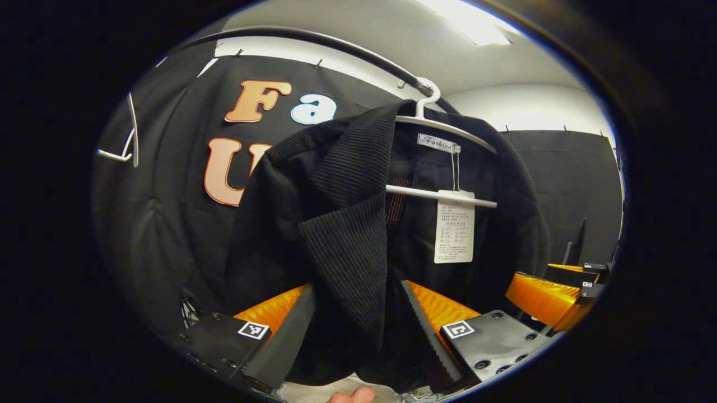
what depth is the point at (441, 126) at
Roughly 7.5 in.

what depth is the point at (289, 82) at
Roughly 28.0 in.

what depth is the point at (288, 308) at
Roughly 3.7 in.

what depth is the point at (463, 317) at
Roughly 2.8 in.

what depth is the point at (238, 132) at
Roughly 22.5 in.

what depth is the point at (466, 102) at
Roughly 76.0 in.

